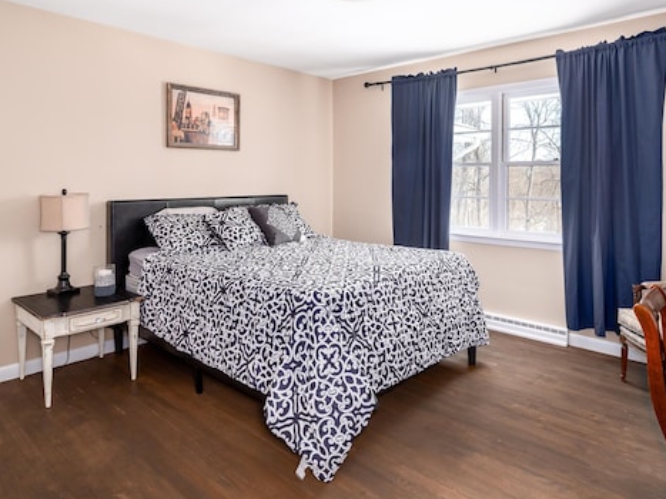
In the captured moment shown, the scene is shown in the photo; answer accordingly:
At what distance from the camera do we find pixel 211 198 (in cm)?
426

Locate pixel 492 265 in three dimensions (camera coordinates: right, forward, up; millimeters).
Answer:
(1396, 4190, -143)

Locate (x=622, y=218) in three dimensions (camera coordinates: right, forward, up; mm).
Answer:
(2045, 3333, 216)

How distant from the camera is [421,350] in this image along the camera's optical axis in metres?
2.88

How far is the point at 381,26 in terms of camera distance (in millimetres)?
3579

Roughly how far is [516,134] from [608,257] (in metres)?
1.25

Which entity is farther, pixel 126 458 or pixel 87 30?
pixel 87 30

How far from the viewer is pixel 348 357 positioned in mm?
2297

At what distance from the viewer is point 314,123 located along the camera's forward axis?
17.0 ft

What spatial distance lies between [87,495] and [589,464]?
2.17m

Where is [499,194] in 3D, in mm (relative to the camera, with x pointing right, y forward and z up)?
(1437, 4118, 472)

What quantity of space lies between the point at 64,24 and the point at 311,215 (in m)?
2.70

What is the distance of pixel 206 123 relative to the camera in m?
4.24

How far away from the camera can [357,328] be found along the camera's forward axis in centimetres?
245

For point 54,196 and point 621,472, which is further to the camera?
point 54,196

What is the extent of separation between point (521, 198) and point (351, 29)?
1.93 m

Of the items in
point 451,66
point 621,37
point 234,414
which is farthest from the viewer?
point 451,66

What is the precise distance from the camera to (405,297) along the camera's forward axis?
2799mm

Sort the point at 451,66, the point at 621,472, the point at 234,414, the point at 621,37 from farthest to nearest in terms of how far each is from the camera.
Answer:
the point at 451,66 → the point at 621,37 → the point at 234,414 → the point at 621,472

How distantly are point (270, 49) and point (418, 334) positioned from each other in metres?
2.77

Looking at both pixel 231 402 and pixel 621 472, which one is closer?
pixel 621 472

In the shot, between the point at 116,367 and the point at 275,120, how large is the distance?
2.63 m

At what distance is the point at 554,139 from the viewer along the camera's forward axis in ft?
12.5
